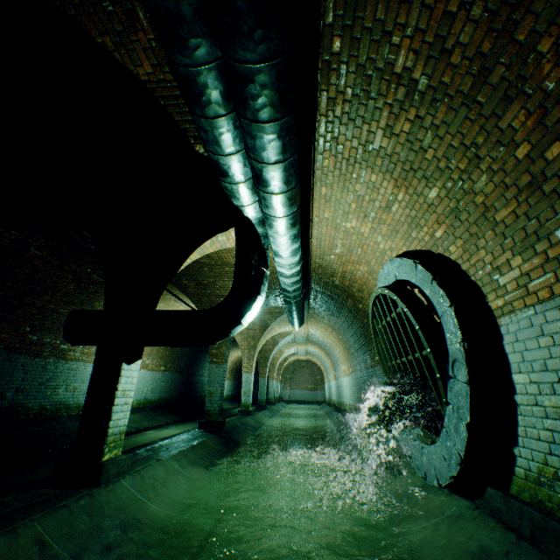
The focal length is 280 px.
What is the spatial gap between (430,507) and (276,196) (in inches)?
169

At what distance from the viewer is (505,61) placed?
2131 mm

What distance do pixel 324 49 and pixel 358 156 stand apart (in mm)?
1367

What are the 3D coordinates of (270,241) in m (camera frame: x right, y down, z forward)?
(-0.16, -0.67, 4.79)

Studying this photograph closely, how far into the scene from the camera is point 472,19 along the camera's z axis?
212cm

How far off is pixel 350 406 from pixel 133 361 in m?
11.2

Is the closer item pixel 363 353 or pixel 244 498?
pixel 244 498

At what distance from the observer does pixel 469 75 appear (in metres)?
2.38

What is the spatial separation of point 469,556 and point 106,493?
3.77 metres

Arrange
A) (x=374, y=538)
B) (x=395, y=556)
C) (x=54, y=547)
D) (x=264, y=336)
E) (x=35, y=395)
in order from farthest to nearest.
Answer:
(x=264, y=336), (x=35, y=395), (x=374, y=538), (x=395, y=556), (x=54, y=547)

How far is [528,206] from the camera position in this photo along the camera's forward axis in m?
2.40

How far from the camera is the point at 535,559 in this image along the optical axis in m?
2.16

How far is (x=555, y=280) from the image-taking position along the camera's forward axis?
7.32ft

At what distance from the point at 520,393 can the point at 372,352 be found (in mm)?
5792

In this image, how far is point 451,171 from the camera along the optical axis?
3.07 metres

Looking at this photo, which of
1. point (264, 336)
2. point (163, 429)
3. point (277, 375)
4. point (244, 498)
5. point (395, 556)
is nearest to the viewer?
point (395, 556)

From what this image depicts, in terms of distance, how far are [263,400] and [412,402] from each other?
46.6ft

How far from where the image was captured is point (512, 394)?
9.00 feet

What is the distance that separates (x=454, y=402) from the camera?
3256 mm

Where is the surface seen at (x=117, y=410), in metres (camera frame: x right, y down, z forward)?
(-2.22, 1.79, 3.83)

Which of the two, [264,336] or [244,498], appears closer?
[244,498]

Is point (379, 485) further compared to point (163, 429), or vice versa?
point (163, 429)

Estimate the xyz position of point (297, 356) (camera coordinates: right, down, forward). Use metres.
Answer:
(1.84, 7.84, 28.67)
